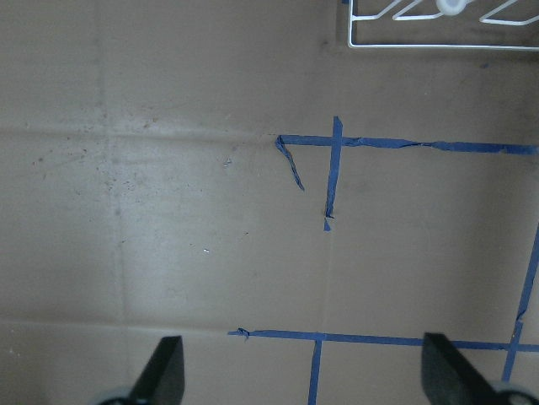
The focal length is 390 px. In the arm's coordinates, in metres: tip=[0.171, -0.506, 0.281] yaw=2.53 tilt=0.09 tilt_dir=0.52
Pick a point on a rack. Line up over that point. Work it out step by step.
Rack: at (439, 33)
Going straight down, the gripper lands at: (292, 204)
Offset right in the image ≈ 0.148 m
Offset up in the image ≈ 0.174 m
Image right, in the arm's axes = (cos(yaw), sin(yaw)) = (cos(2.53), sin(2.53)) = (-0.819, 0.574)
Image up, in the arm's axes = (-sin(yaw), cos(yaw)) = (-0.574, -0.819)
Move = offset right × image right + offset up × image up = 0.148 × (-0.819, 0.574) + 0.174 × (-0.574, -0.819) = (-0.221, -0.058) m
Goal = tip + move = (0.171, -0.506) + (-0.221, -0.058) = (-0.050, -0.564) m
Length of the move = √((-0.221)² + (-0.058)²) = 0.228 m
Lined up before moving (within 0.02 m)? 0.228 ≥ 0.02, so no
